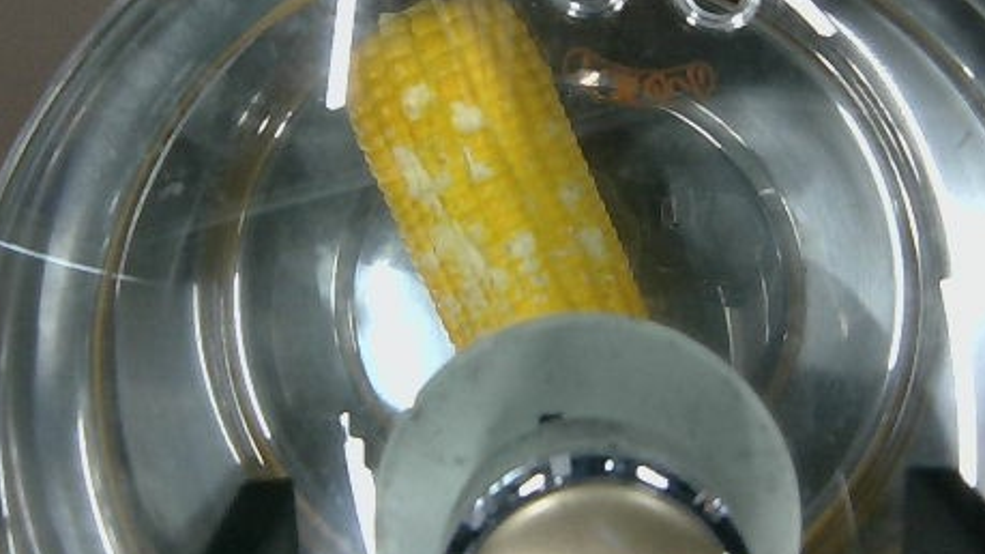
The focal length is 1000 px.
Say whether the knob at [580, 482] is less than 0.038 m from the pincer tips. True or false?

true

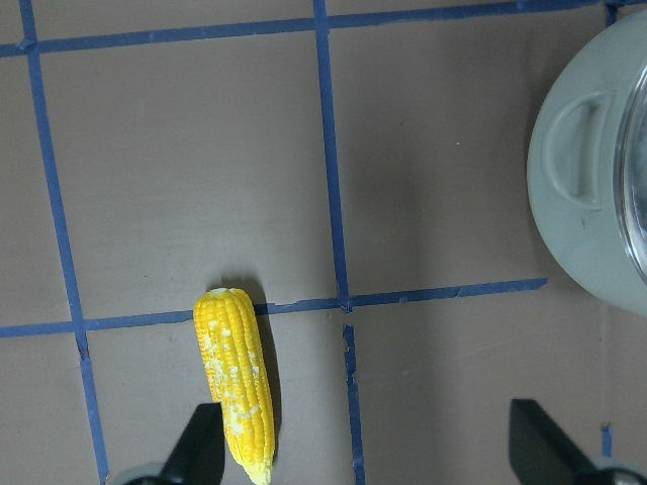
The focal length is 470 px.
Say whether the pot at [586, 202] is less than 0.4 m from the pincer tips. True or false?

true

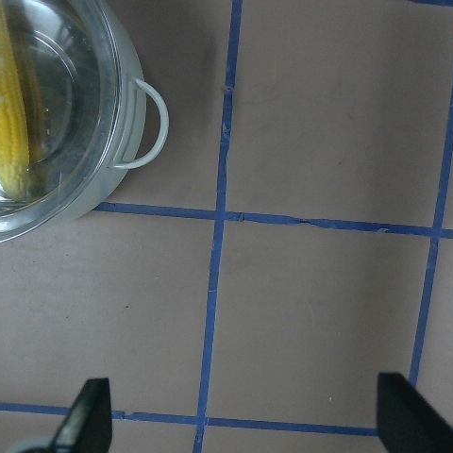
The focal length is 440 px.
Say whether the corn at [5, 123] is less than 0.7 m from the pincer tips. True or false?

true

